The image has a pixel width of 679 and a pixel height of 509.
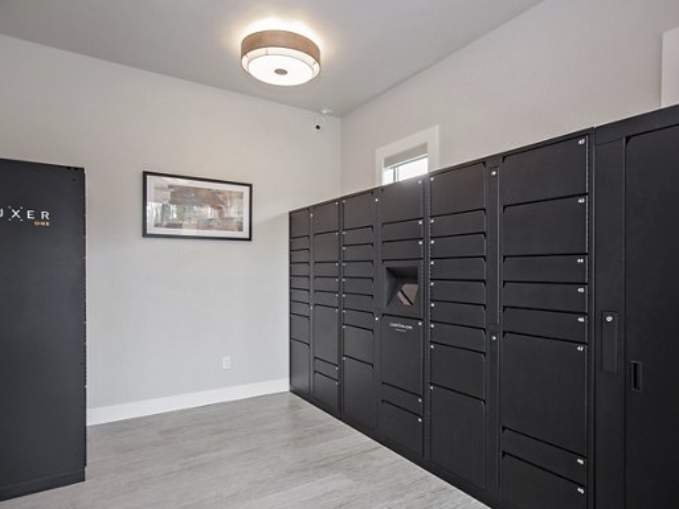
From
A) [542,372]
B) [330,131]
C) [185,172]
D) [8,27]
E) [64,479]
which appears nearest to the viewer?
[542,372]

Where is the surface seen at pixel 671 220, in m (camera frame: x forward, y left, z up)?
(1.49, -1.23, 0.13)

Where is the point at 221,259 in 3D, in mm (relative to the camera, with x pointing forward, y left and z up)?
(3955, 1126, -52)

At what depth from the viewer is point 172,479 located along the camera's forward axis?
253cm

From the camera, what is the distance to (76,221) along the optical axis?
8.19 feet

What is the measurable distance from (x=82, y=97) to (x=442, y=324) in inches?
130

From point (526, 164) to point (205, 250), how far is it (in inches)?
114

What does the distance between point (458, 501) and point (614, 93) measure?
2.37 metres

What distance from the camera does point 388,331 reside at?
2934mm

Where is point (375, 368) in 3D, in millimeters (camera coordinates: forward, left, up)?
(3054, -270, -853)

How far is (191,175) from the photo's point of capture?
3.81 m

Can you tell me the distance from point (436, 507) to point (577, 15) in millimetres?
2881

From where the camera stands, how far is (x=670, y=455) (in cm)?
147

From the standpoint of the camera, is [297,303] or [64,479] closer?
[64,479]

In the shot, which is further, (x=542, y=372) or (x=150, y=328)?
(x=150, y=328)

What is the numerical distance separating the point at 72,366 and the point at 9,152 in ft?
5.87

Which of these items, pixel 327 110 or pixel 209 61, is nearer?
pixel 209 61

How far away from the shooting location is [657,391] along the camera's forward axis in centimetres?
151

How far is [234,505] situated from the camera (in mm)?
2236

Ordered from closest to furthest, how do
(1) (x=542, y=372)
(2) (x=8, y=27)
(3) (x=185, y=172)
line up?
1. (1) (x=542, y=372)
2. (2) (x=8, y=27)
3. (3) (x=185, y=172)

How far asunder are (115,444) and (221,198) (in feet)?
7.20

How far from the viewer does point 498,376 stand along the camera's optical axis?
2102mm

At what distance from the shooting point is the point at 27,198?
2.37 metres
